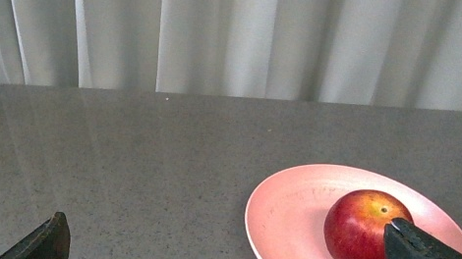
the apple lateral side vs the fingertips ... Right
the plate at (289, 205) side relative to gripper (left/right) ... Right
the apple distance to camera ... 358 mm
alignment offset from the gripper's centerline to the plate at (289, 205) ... Right 114 mm, then down 224 mm
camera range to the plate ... 467 mm
